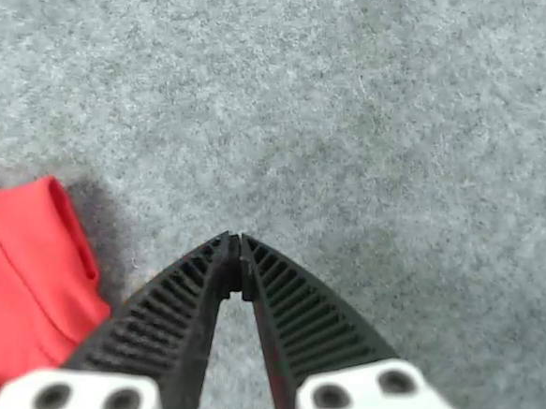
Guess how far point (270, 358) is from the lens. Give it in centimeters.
9.7 centimeters
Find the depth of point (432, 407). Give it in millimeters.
71 millimeters
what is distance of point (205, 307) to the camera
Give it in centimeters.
10.6 centimeters
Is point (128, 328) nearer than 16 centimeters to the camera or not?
Yep
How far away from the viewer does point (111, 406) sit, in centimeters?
7.2 centimeters
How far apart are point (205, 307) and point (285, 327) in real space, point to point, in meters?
0.022 meters
